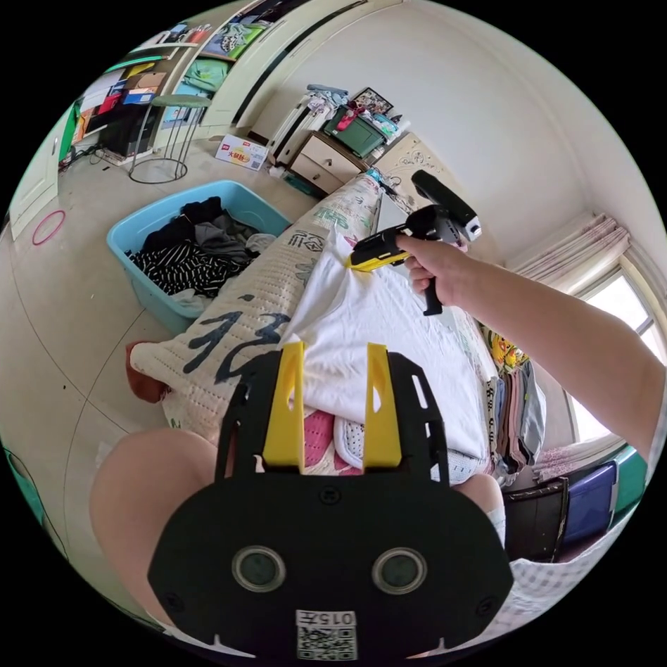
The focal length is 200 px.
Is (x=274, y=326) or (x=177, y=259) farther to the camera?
(x=177, y=259)

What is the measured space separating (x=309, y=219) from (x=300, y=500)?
464 mm

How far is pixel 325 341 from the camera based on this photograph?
0.198m

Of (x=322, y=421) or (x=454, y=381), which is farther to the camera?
(x=454, y=381)

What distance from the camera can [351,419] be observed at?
0.182 metres

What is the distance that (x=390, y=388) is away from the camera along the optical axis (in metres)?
0.086

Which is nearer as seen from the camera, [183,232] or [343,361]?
[343,361]

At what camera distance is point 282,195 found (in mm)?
1254

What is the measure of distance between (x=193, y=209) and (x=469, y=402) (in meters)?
0.999

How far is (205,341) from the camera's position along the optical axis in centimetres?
15.4

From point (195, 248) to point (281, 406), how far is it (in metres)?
0.605

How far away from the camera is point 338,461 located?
0.585 ft

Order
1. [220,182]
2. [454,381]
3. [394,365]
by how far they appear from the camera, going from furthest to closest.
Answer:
[220,182] → [454,381] → [394,365]

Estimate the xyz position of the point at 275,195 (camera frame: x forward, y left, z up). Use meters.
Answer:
(1.205, 0.426, 1.012)

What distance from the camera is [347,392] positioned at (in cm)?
18.8

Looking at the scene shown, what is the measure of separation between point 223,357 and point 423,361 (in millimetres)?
308

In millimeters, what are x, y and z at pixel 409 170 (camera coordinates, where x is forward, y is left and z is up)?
(1463, -735, 1607)

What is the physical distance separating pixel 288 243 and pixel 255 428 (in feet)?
0.995

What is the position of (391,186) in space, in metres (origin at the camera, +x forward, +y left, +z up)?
(1.336, -0.478, 1.231)

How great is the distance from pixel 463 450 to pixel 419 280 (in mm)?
346

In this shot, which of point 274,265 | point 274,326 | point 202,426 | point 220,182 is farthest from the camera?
point 220,182

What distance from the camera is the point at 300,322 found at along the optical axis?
0.204 meters

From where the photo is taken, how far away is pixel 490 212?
1570mm
